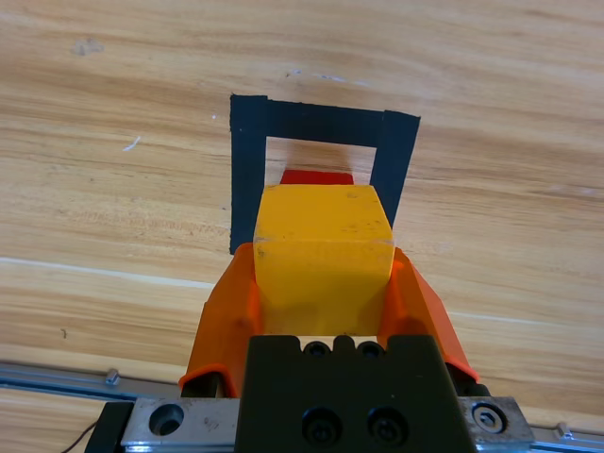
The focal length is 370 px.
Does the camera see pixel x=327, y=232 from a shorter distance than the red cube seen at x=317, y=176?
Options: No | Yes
Yes
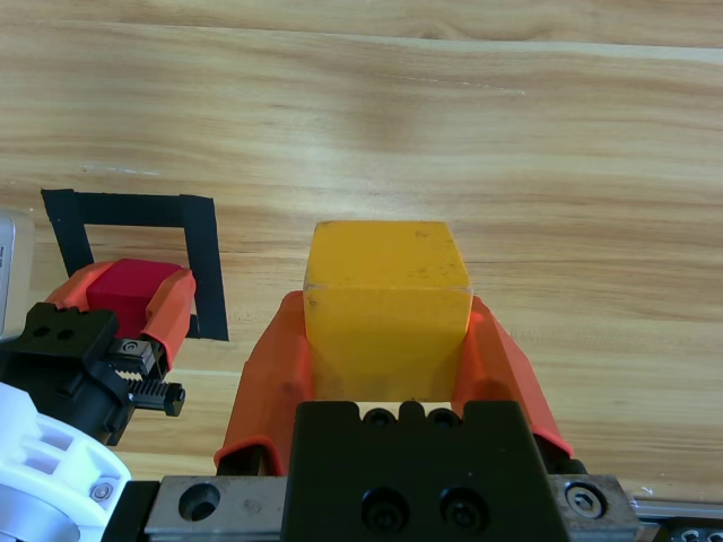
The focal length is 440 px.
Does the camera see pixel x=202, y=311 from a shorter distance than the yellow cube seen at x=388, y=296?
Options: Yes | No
No
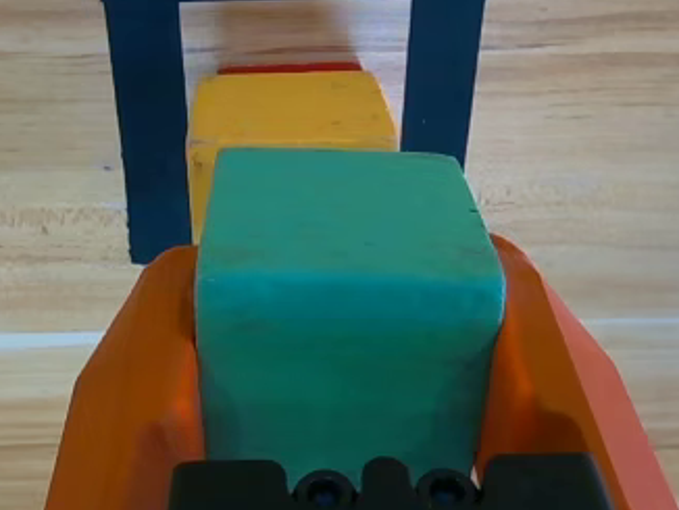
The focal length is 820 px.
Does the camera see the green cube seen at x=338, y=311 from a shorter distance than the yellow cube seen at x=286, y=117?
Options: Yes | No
Yes
